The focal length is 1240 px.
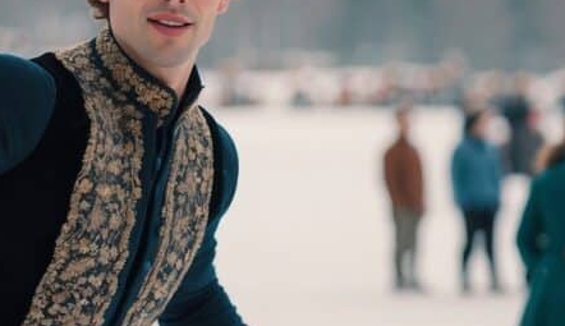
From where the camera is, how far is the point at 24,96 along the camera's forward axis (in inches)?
65.1

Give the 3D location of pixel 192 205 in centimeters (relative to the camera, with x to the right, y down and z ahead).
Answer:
(-15, 7, 200)

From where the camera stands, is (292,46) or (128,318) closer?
(128,318)

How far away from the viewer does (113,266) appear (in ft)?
5.96

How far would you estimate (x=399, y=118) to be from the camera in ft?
36.7

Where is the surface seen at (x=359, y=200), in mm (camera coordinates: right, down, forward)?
(1119, 538, 18339)

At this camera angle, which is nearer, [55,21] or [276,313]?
[276,313]

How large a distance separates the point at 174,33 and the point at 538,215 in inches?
139

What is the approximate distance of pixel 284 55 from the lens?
191ft

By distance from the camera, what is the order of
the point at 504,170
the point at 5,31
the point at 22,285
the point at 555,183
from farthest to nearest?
1. the point at 5,31
2. the point at 504,170
3. the point at 555,183
4. the point at 22,285

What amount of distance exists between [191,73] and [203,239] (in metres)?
0.30

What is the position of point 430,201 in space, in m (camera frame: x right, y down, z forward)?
(2.13, 0.55, 18.29)

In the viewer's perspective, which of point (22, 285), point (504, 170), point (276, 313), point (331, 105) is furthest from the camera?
point (331, 105)

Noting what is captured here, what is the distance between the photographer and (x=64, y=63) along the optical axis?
1.84 meters

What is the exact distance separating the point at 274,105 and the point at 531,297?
3547 centimetres

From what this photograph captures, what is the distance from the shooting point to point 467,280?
10.4m

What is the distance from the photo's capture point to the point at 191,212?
2.00 metres

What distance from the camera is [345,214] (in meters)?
16.6

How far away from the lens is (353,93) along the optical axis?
40.4 meters

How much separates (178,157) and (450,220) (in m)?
14.6

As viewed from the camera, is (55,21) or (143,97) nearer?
(143,97)

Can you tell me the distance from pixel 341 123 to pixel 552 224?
95.0 ft

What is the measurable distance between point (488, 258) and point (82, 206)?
9.05 m
